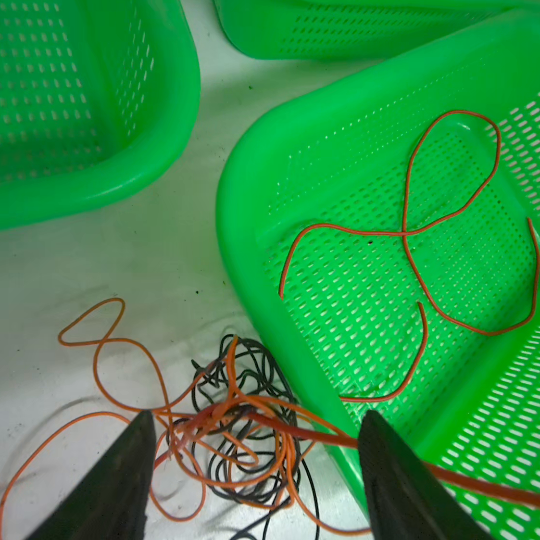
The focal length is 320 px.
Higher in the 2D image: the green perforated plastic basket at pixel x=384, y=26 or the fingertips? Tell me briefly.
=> In the 2D image, the green perforated plastic basket at pixel x=384, y=26 appears higher than the fingertips.
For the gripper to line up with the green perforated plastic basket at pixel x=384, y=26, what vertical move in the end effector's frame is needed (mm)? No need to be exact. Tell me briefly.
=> 121 mm up in the wrist view.
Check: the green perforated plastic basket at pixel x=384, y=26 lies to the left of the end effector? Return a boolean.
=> false
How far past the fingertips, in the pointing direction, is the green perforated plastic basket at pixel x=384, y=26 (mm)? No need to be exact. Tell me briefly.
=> Roughly 247 mm.
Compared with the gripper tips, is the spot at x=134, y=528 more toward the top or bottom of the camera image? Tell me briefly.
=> The spot at x=134, y=528 is nearer the bottom of the camera image than the gripper tips.
